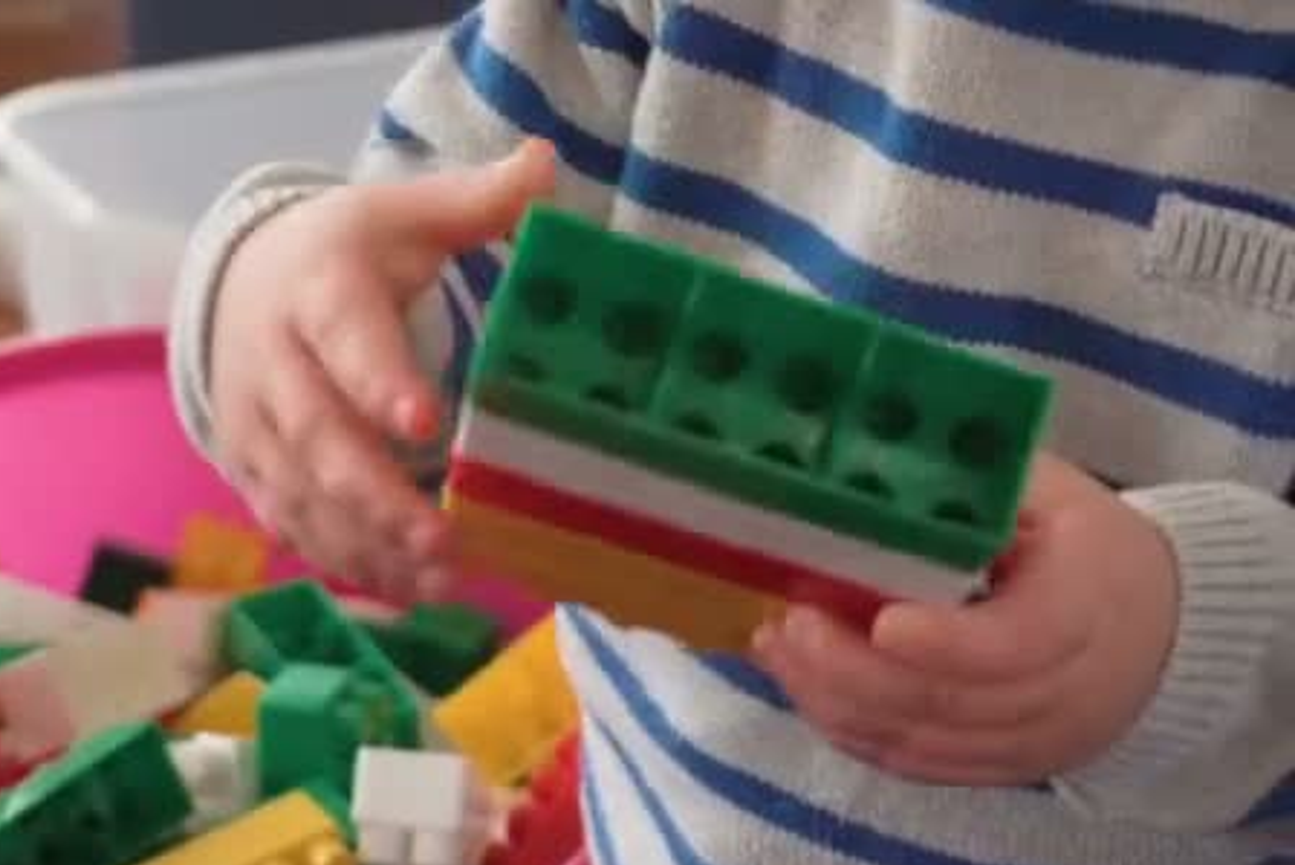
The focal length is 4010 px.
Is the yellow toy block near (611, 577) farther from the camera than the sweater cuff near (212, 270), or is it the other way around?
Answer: The sweater cuff.
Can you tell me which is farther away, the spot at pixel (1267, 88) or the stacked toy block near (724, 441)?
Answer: The spot at pixel (1267, 88).
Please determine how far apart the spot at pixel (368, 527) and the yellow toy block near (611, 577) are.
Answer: 0.071 m.
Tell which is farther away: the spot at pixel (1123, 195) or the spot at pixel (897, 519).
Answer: The spot at pixel (1123, 195).
